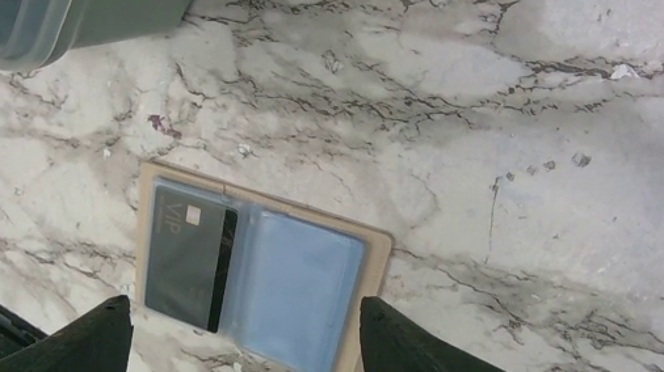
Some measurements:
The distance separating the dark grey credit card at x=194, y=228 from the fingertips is 16.3 cm.
